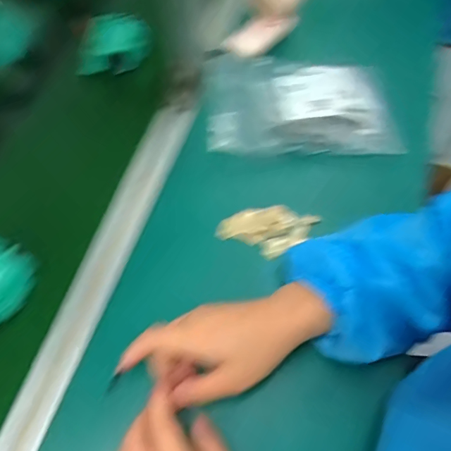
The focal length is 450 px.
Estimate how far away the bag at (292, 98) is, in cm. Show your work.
Opposite edges: (205, 104), (387, 104)
True size ≈ 22.2 cm
Apparent size = 387 − 205 = 182 px
Distance from the camera = focal length × true size ÷ apparent size = 450 × 22.2 ÷ 182 = 54.9 cm
